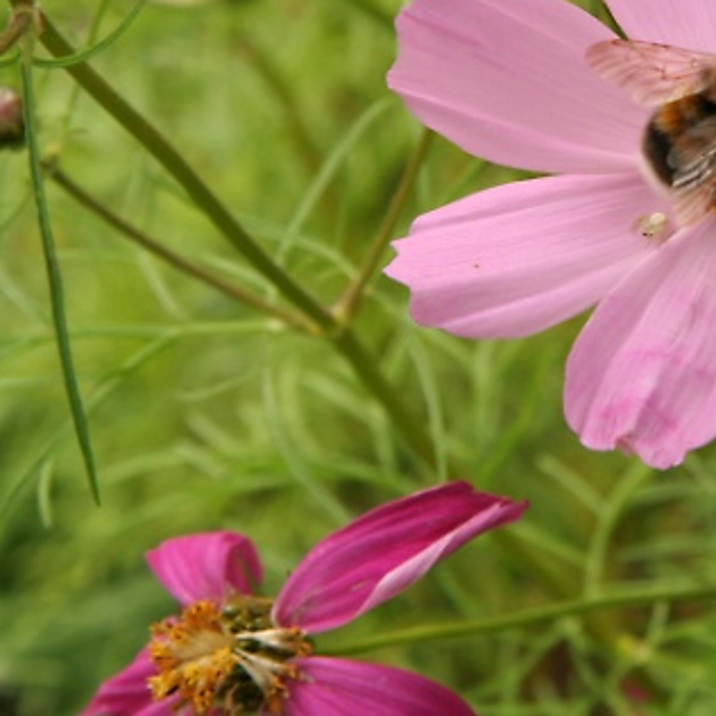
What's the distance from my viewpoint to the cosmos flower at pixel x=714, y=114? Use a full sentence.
In camera coordinates, the cosmos flower at pixel x=714, y=114 has a depth of 270 millimeters.
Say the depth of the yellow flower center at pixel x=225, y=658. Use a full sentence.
From the look of it, the yellow flower center at pixel x=225, y=658 is 298 millimeters from the camera.
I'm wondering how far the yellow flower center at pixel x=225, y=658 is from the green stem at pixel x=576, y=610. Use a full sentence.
From the green stem at pixel x=576, y=610 to the yellow flower center at pixel x=225, y=658 it is 44 millimeters.
